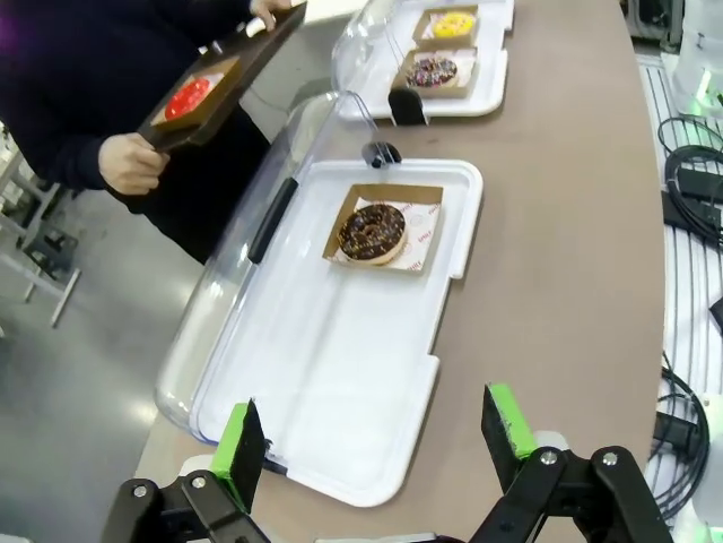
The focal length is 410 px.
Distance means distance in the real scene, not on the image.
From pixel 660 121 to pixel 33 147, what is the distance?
123.0cm

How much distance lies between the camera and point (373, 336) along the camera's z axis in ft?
1.631

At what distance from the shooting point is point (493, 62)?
0.653 metres

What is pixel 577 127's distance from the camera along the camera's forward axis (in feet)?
1.767

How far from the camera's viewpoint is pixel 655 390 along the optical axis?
346 mm

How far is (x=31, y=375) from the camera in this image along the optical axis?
2391mm

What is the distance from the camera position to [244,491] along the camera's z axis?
0.110 meters

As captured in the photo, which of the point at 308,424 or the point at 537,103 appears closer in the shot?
the point at 308,424

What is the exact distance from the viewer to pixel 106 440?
5.877 ft

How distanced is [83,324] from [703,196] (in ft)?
10.329

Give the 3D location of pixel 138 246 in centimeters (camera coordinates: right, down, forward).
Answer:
(-149.6, -20.3, 247.9)

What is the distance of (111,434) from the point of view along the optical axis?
1797 mm

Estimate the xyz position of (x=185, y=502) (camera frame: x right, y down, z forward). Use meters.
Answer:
(-0.045, 0.059, 0.088)

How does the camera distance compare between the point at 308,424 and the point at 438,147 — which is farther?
the point at 438,147

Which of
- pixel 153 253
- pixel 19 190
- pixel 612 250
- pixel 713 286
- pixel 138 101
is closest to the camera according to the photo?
pixel 612 250

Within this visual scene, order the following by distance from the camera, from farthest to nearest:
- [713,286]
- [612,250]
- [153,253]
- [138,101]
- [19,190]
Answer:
[19,190], [153,253], [138,101], [713,286], [612,250]

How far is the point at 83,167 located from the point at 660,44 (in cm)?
257.4

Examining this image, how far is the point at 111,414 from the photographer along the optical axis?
73.43 inches

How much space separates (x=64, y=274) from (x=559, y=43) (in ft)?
11.657

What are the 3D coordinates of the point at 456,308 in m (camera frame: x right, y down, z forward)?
(0.117, 0.039, 0.482)

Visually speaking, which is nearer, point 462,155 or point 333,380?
point 333,380

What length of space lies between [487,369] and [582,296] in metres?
0.142

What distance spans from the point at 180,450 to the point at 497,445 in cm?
55.4
